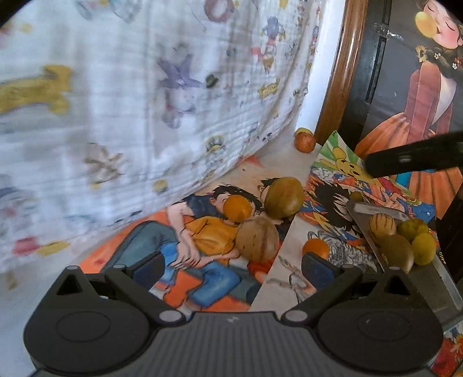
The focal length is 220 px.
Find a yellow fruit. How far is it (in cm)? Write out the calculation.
Pixel: (285, 194)
Edges: (278, 179), (289, 216)
Apparent size = √((289 - 278)² + (216 - 179)²) = 39 px
Real size ≈ 5.5 cm
Distance = focal length × real size / apparent size = 220 × 5.5 / 39 = 31.0 cm
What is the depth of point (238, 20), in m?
0.16
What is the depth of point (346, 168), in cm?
57.9
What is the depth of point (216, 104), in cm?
20.4
